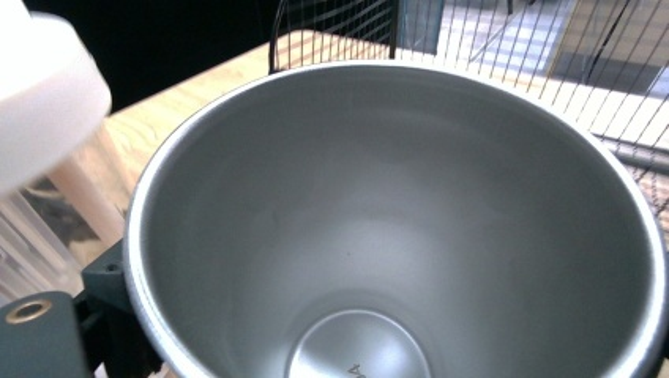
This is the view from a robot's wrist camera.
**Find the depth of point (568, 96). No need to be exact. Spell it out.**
Forty centimetres

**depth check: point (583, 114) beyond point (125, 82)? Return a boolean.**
False

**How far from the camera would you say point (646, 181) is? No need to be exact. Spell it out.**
Twenty-nine centimetres

